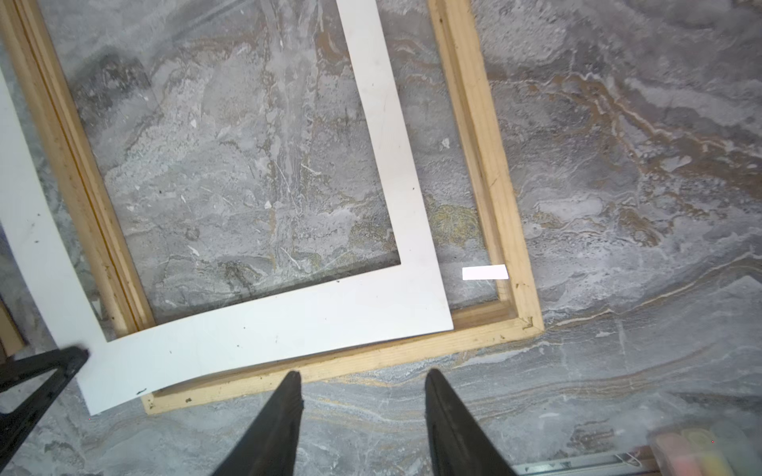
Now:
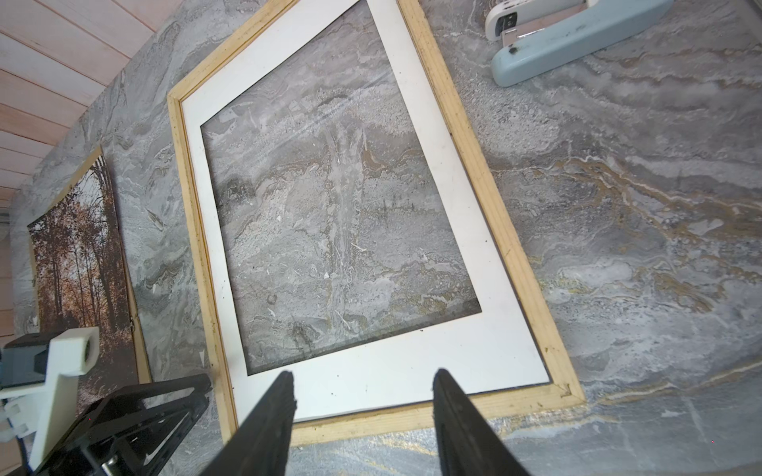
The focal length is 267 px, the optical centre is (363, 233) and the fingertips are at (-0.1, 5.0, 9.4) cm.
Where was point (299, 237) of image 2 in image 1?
[226, 152]
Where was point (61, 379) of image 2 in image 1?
out of view
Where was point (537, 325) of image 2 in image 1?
[512, 262]
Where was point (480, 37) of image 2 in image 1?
out of view
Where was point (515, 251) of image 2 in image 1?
[502, 181]
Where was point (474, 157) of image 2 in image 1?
[471, 56]
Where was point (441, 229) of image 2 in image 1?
[416, 151]
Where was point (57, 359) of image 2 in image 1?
out of view
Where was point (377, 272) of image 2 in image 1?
[335, 201]
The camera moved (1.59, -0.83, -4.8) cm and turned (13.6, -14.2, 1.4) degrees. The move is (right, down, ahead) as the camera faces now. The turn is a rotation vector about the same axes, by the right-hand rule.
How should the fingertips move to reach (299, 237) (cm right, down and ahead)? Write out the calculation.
Same point in image 1: (226, 152)
Lens distortion: small, but non-square pixels can throw off triangulation
Depth ≈ 29.0 cm
Right of the camera = (x - centre x) · depth / focal length = (299 - 363) · 29.0 / 267 = -7.0 cm
Down from the camera = (y - centre y) · depth / focal length = (237 - 233) · 29.0 / 267 = 0.4 cm
From the fingertips = (right, down, depth) - fingertips = (-7.0, 0.4, 29.0) - (-0.1, 5.0, 9.4) = (-6.9, -4.6, 19.6) cm
Between the fingers? no
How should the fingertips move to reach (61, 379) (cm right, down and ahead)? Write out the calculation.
Same point in image 1: out of view, so can't triangulate
Depth ≈ 20.8 cm
Right of the camera ≈ -23.6 cm
Down from the camera ≈ 10.8 cm
From the fingertips = (right, down, depth) - fingertips = (-23.6, 10.8, 20.8) - (-0.1, 5.0, 9.4) = (-23.5, 5.8, 11.4) cm
Between the fingers? no
